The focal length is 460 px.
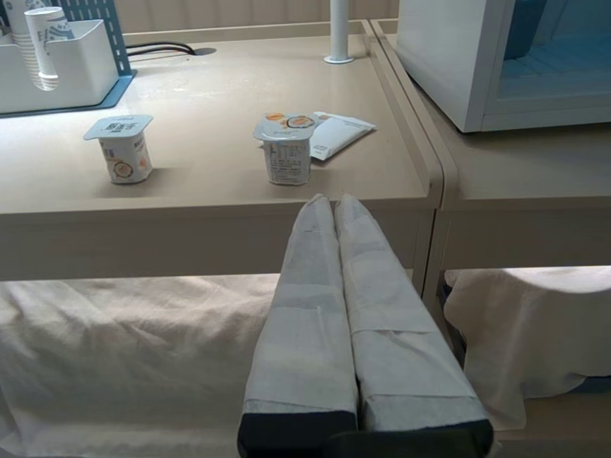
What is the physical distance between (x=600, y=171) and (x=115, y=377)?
783mm

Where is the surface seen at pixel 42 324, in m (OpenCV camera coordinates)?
(-0.459, 0.168, 0.784)

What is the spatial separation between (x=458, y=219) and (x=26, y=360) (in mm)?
758

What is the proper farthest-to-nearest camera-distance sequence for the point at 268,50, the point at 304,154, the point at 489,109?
the point at 268,50 → the point at 489,109 → the point at 304,154

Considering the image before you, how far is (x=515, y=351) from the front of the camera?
2.487 feet

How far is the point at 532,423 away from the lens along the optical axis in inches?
31.11

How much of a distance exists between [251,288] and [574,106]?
0.533 m

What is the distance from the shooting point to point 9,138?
63.9 cm

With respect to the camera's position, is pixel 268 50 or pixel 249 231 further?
pixel 268 50

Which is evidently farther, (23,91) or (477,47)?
(23,91)

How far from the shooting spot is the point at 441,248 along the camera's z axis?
1.721ft

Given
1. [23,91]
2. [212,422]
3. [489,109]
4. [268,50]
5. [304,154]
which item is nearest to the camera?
[304,154]

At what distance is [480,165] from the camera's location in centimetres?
52.5

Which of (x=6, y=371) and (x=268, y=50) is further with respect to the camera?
(x=268, y=50)

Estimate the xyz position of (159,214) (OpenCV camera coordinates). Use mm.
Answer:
(-154, -15, 480)

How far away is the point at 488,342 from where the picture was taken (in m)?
0.809

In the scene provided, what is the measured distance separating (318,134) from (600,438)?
697 millimetres

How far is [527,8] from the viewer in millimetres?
604

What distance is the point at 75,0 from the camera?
0.753 meters

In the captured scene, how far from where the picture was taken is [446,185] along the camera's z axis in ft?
1.519

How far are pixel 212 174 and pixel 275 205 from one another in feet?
0.324

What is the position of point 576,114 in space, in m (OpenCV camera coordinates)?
(0.324, -0.137, 0.560)

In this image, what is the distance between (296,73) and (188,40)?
1.156 ft
